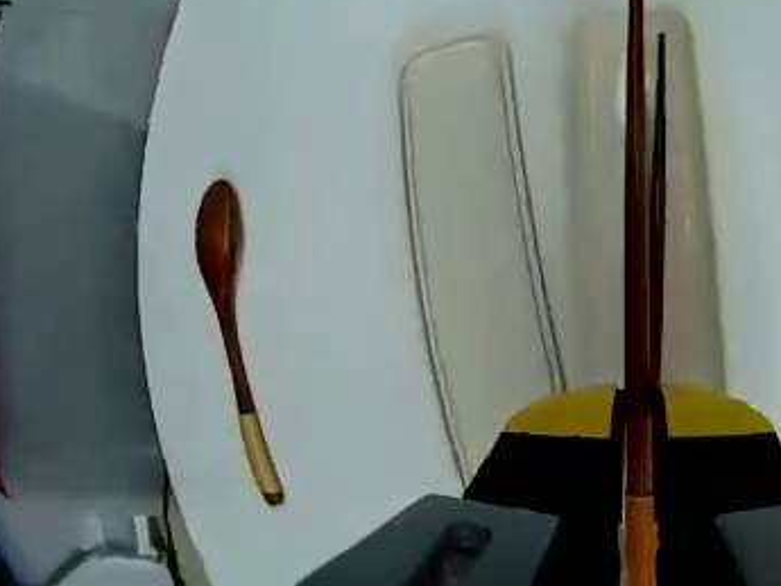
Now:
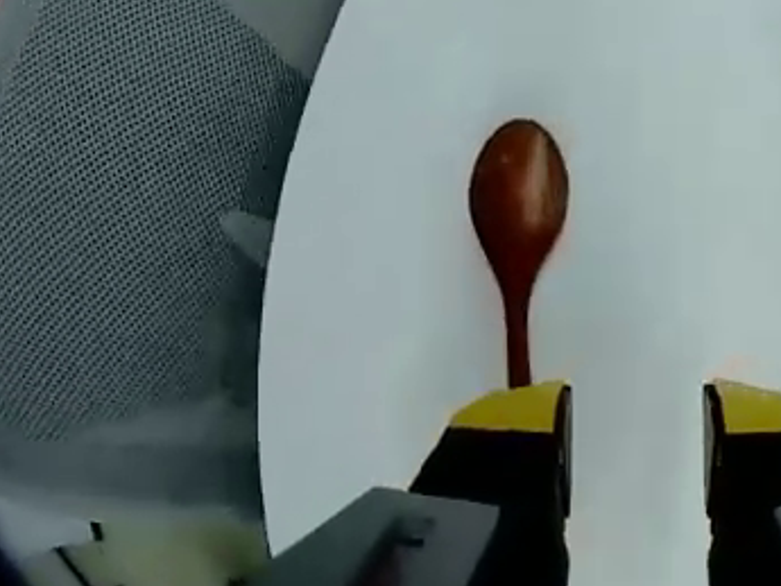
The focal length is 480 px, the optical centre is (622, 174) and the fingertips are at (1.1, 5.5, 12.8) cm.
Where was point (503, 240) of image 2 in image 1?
[212, 273]
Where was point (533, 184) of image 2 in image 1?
[220, 229]
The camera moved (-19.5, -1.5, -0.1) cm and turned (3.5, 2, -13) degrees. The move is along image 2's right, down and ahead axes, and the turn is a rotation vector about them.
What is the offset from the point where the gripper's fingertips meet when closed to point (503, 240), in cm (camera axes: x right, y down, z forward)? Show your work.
Same point in image 1: (212, 273)
Lens distortion: too large to triangulate
Depth: about 17.8 cm
Right of the camera = (x - centre x) * depth / focal length = (503 - 622) * 17.8 / 480 = -4.4 cm
Down from the camera = (y - centre y) * depth / focal length = (240 - 174) * 17.8 / 480 = 2.4 cm
Offset = (right, down, depth) - fingertips = (-4.4, 2.4, 17.8) - (1.1, 5.5, 12.8) = (-5.5, -3.1, 5.0) cm
Between the fingers? no
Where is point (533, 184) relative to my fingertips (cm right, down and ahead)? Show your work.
Same point in image 1: (220, 229)
Lens distortion: too large to triangulate
Depth: about 18.4 cm
Right of the camera = (x - centre x) * depth / focal length = (533 - 622) * 18.4 / 480 = -3.4 cm
Down from the camera = (y - centre y) * depth / focal length = (184 - 174) * 18.4 / 480 = 0.4 cm
Offset = (right, down, depth) - fingertips = (-3.4, 0.4, 18.4) - (1.1, 5.5, 12.8) = (-4.5, -5.1, 5.6) cm
Between the fingers? no
